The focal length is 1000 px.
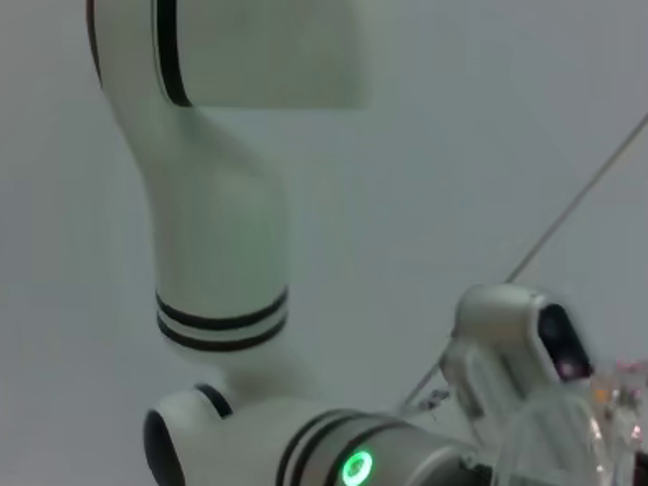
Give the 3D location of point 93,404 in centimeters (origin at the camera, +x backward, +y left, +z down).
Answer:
(-64.7, 15.1, 10.5)

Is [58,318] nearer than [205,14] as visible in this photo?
No

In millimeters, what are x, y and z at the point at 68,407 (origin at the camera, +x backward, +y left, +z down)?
(-646, 166, 107)

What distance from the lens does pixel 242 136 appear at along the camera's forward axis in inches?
25.15

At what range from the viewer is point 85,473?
653mm

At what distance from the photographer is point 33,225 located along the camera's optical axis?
630mm

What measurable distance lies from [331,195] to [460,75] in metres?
0.111

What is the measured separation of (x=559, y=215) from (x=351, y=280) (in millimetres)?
141

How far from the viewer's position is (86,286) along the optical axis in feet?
2.089

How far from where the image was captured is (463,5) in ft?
2.083

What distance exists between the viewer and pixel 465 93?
2.108ft

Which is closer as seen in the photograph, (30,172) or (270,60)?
(270,60)

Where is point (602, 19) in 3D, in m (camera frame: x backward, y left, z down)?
(-0.641, -0.174, -0.140)

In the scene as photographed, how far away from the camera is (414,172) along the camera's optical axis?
2.124 ft

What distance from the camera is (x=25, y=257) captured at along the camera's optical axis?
631 millimetres

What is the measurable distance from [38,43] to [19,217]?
109 mm

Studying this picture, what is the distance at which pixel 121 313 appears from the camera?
641 millimetres

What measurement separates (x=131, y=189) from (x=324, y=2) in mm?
294

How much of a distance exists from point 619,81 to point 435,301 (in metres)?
0.181

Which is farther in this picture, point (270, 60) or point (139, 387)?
point (139, 387)

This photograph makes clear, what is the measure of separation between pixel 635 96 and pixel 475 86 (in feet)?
0.334
